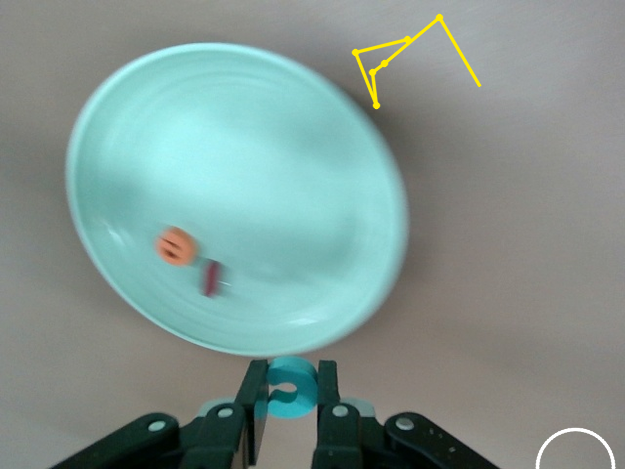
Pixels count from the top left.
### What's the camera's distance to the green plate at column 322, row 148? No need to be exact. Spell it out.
Twenty-one centimetres.

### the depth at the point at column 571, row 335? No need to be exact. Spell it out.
Twenty-six centimetres.

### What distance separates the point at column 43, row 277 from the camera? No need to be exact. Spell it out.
Twenty-nine centimetres.

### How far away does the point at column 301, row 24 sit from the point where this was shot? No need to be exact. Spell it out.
Nineteen centimetres.

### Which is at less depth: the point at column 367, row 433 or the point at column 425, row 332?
The point at column 367, row 433.

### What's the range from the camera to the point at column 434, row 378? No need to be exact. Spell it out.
Twenty-nine centimetres.

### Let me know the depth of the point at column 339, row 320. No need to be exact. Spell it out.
Twenty-five centimetres.

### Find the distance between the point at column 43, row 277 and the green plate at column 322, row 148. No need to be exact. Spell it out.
Twenty-four centimetres.

